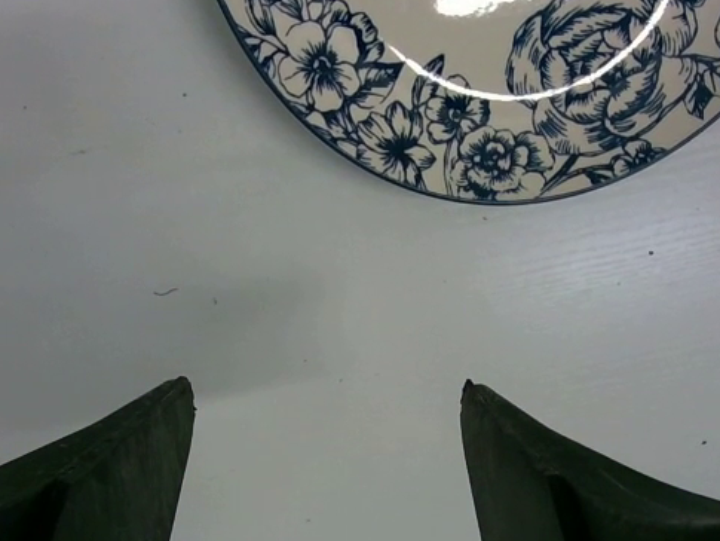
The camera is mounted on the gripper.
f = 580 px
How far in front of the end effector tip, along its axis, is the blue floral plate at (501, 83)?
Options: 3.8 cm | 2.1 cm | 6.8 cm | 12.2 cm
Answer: 12.2 cm
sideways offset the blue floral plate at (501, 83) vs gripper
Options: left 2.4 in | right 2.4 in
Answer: right 2.4 in
